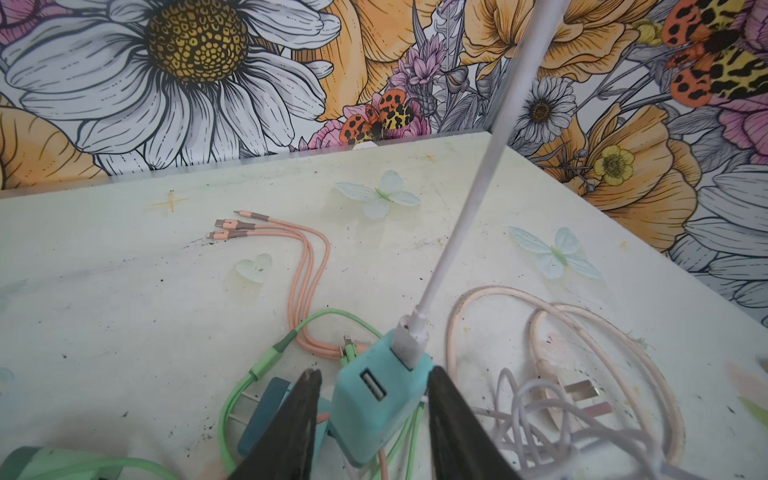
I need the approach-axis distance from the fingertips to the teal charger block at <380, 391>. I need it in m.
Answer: 0.006 meters
